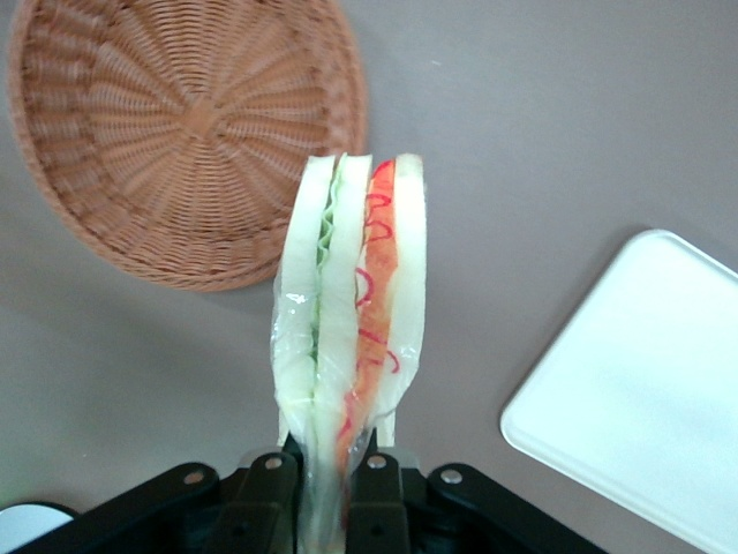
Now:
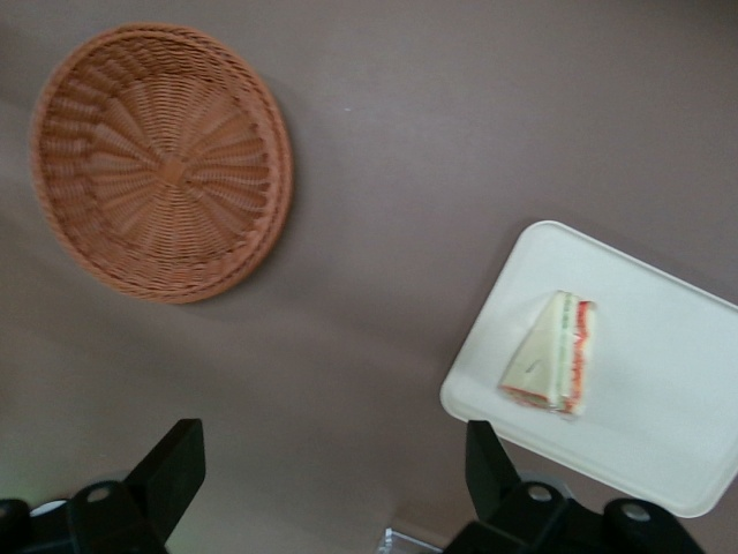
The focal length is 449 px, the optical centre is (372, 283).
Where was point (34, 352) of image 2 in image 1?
[3, 329]
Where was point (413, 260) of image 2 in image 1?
[491, 262]
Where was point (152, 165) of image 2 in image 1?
[174, 108]
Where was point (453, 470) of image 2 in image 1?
hidden
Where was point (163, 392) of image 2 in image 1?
[165, 390]
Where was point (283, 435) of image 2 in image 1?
hidden
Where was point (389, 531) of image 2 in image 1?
out of view
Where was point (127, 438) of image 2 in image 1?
[117, 438]
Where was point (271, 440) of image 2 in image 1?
hidden
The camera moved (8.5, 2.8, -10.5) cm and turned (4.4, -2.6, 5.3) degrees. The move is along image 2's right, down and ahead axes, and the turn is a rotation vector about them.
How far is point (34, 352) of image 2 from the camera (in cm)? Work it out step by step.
Match in image 1: (3, 329)
Lens distortion: small
Corrected for the turn = (3, 329) rotated by (-4.4, 2.6, -5.3) degrees = (38, 394)
Shift in y = 394 - 352 = 42 px
Pixels from centre = 394 - 283 = 111 px
Depth = (focal length × move down - pixels from centre × move ahead) / shift = (449 × 2.8 - 111 × (-10.5)) / 42 = (1257.2 - (-1165.5)) / 42 = 2422.7 / 42 = 57.7 cm
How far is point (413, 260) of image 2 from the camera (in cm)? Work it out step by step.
Match in image 1: (491, 262)
Lens distortion: small
Corrected for the turn = (491, 262) rotated by (-4.4, 2.6, -5.3) degrees = (512, 284)
Shift in x = 512 - 413 = 99 px
Pixels from centre = 512 - 372 = 140 px
Depth = (focal length × move right - pixels from centre × move ahead) / shift = (449 × 8.5 - 140 × (-10.5)) / 99 = (3816.5 - (-1470)) / 99 = 5286.5 / 99 = 53.4 cm
